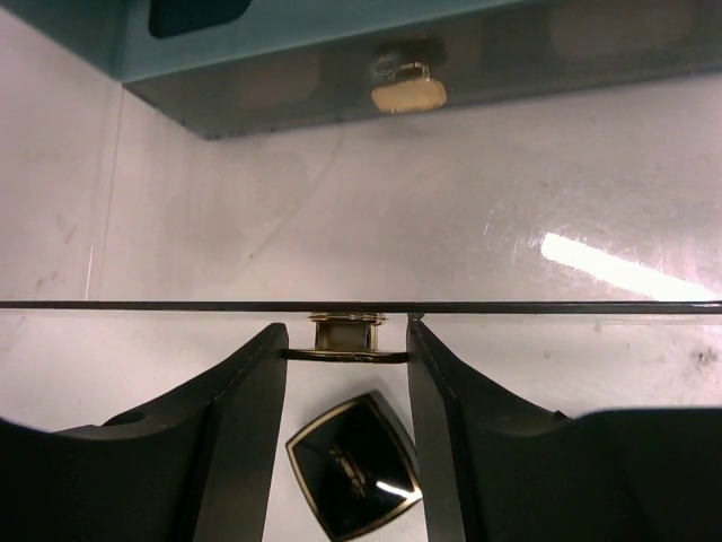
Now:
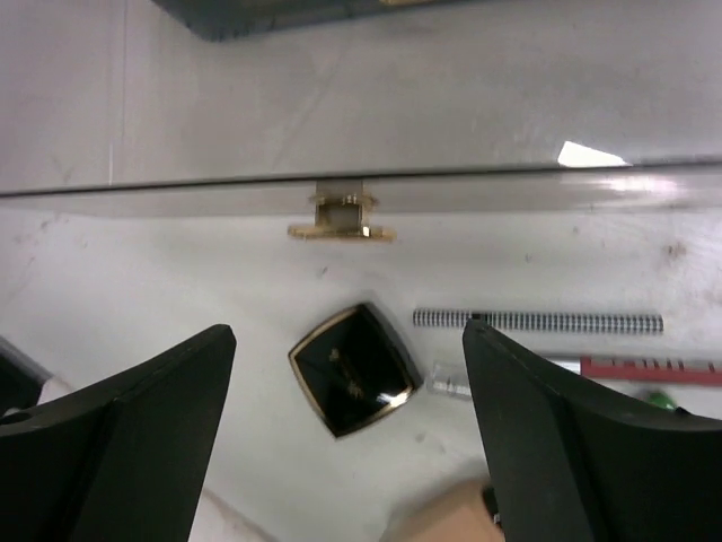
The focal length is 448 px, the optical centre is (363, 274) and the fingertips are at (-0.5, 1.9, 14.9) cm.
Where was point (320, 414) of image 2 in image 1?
[318, 516]
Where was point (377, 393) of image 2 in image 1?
[380, 492]
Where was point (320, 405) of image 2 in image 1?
[318, 506]
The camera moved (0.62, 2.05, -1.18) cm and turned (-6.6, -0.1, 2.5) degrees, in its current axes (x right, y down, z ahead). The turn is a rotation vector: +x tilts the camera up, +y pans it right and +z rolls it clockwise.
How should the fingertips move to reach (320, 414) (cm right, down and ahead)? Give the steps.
Match in image 1: (318, 516)
Lens distortion: small
Without the rotation = (318, 516) rotated by (6.6, 0.1, -2.5) degrees = (330, 455)
Disparity in y = 455 - 414 = 41 px
Pixels from centre = 455 - 274 = 181 px
Depth = (focal length * move down - pixels from centre * move ahead) / disparity = (448 * 2.05 - 181 * (-1.18)) / 41 = (918.4 - (-213.58)) / 41 = 1131.98 / 41 = 27.6 cm
Right of the camera = (x - centre x) * depth / focal length = (320 - 363) * 27.6 / 448 = -2.6 cm
Down from the camera = (y - centre y) * depth / focal length = (414 - 274) * 27.6 / 448 = 8.6 cm
Offset = (right, down, depth) - fingertips = (-2.6, 8.6, 27.6) - (-0.5, 1.9, 14.9) = (-2.1, 6.7, 12.7) cm
Between the fingers? no
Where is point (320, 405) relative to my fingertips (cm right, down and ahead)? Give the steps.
Match in image 1: (318, 506)
Lens distortion: small
Without the rotation = (318, 506) rotated by (6.6, 0.1, -2.5) degrees = (330, 446)
Disparity in y = 446 - 405 = 41 px
Pixels from centre = 446 - 274 = 172 px
Depth = (focal length * move down - pixels from centre * move ahead) / disparity = (448 * 2.05 - 172 * (-1.18)) / 41 = (918.4 - (-202.96)) / 41 = 1121.36 / 41 = 27.4 cm
Right of the camera = (x - centre x) * depth / focal length = (320 - 363) * 27.4 / 448 = -2.6 cm
Down from the camera = (y - centre y) * depth / focal length = (405 - 274) * 27.4 / 448 = 8.0 cm
Offset = (right, down, depth) - fingertips = (-2.6, 8.0, 27.4) - (-0.5, 1.9, 14.9) = (-2.1, 6.1, 12.5) cm
Between the fingers? no
